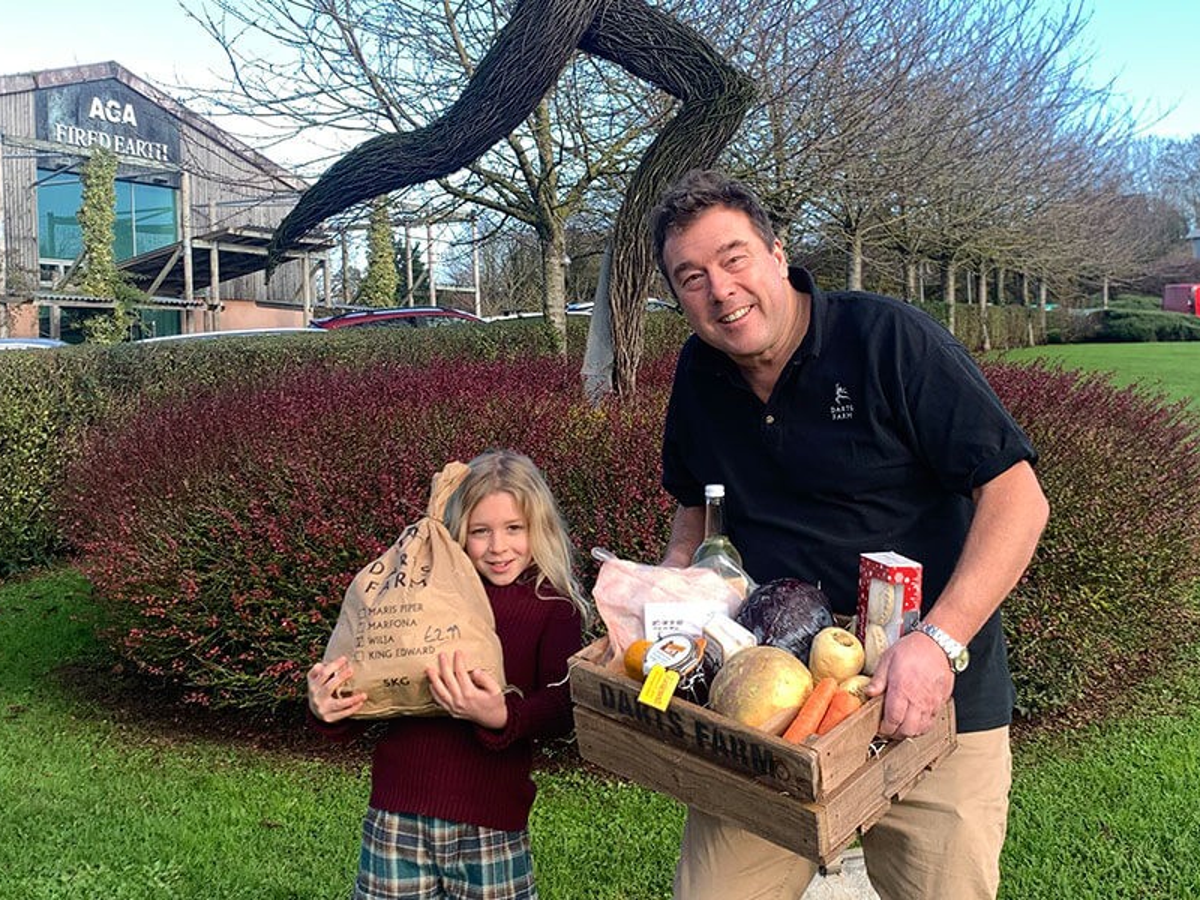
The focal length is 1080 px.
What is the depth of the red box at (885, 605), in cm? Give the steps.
Endpoints: (879, 552), (872, 674)
Real size ≈ 20.2 cm
Apparent size = √((879 - 872)² + (674 - 552)²) = 122 px
Distance from the camera = focal length · real size / apparent size = 1080 · 20.2 / 122 = 178.8 cm
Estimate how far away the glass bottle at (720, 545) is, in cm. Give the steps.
Endpoints: (706, 485), (743, 599)
Real size ≈ 24.5 cm
Apparent size = √((743 - 706)² + (599 - 485)²) = 120 px
Distance from the camera = focal length · real size / apparent size = 1080 · 24.5 / 120 = 220.5 cm
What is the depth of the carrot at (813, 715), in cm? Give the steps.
Endpoints: (833, 680), (792, 743)
Real size ≈ 11.3 cm
Apparent size = √((833 - 792)² + (743 - 680)²) = 75 px
Distance from the camera = focal length · real size / apparent size = 1080 · 11.3 / 75 = 162.7 cm
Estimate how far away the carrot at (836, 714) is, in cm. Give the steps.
Endpoints: (850, 691), (819, 735)
Real size ≈ 8.2 cm
Apparent size = √((850 - 819)² + (735 - 691)²) = 54 px
Distance from the camera = focal length · real size / apparent size = 1080 · 8.2 / 54 = 164.0 cm
